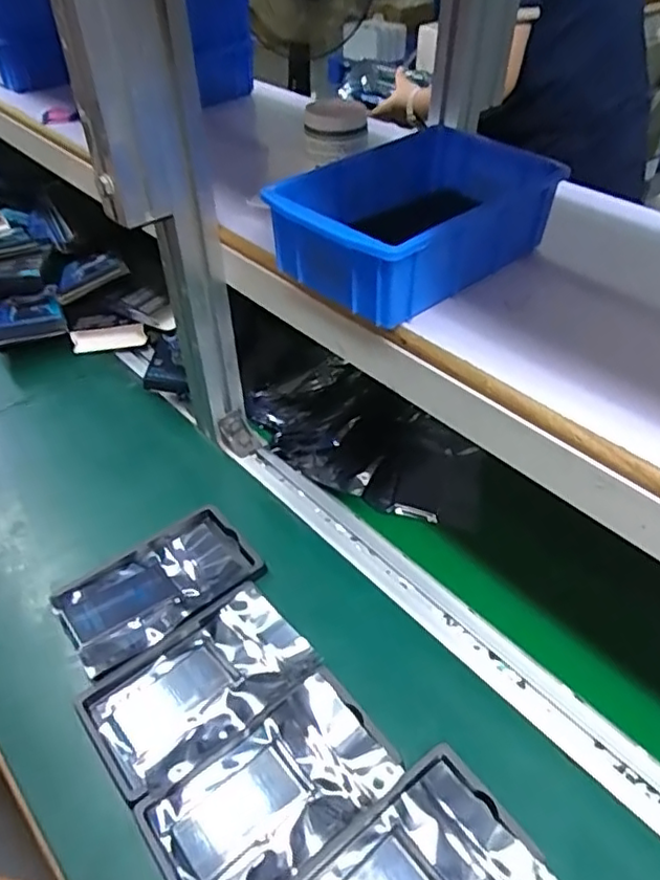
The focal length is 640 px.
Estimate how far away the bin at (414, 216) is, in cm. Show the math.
Endpoints: (284, 272), (567, 169)
Real span ≈ 22.7 cm
Apparent span = sqrt((567 - 284)^2 + (272 - 169)^2) = 301 px
Depth = focal length * real span / apparent span = 640 * 22.7 / 301 = 48.3 cm
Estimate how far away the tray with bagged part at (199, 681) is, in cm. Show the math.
Endpoints: (104, 763), (289, 623)
Real span ≈ 17.5 cm
Apparent span = sqrt((289 - 104)^2 + (763 - 623)^2) = 232 px
Depth = focal length * real span / apparent span = 640 * 17.5 / 232 = 48.3 cm
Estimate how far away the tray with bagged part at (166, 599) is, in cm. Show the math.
Endpoints: (70, 641), (243, 541)
Real span ≈ 17.0 cm
Apparent span = sqrt((243 - 70)^2 + (641 - 541)^2) = 200 px
Depth = focal length * real span / apparent span = 640 * 17.0 / 200 = 54.4 cm
